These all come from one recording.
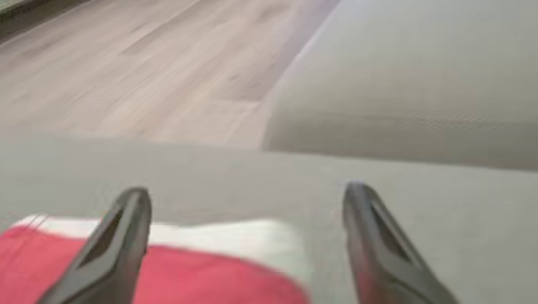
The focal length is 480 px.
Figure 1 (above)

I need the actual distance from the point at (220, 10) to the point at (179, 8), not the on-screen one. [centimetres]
27.8cm
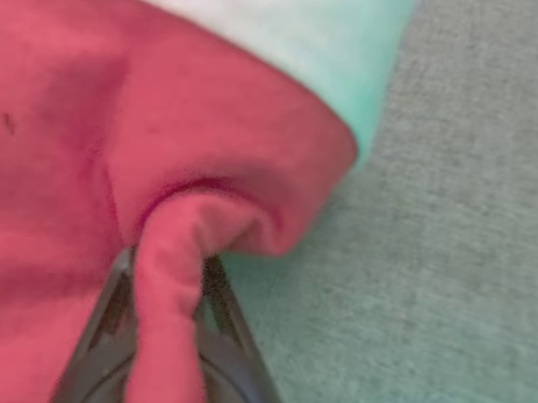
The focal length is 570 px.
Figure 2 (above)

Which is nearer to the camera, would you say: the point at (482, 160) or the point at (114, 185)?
The point at (114, 185)
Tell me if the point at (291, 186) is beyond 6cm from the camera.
Yes
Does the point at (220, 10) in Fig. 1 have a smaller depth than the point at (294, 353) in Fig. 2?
No
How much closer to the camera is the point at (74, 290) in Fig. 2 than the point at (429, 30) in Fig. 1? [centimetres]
49.8cm
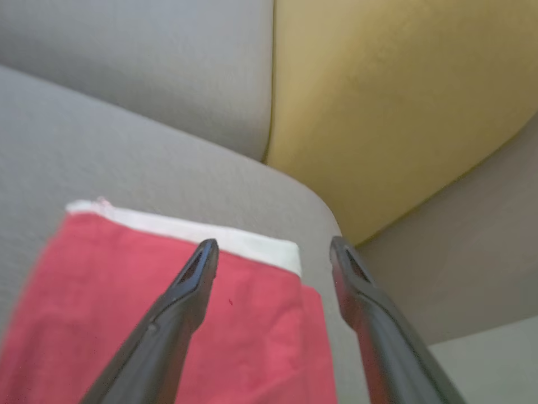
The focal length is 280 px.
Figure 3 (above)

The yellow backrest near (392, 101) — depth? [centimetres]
38.6cm
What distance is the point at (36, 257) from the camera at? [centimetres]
17.1cm
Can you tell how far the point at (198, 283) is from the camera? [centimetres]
8.7cm
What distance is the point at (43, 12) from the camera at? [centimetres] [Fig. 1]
258.0cm
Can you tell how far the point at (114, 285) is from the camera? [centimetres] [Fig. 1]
7.9cm
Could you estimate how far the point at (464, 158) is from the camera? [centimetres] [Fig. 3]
46.6cm
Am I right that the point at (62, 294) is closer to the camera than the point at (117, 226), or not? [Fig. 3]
Yes
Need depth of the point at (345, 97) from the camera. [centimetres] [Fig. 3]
39.8cm
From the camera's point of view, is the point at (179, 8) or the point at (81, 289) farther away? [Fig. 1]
The point at (179, 8)
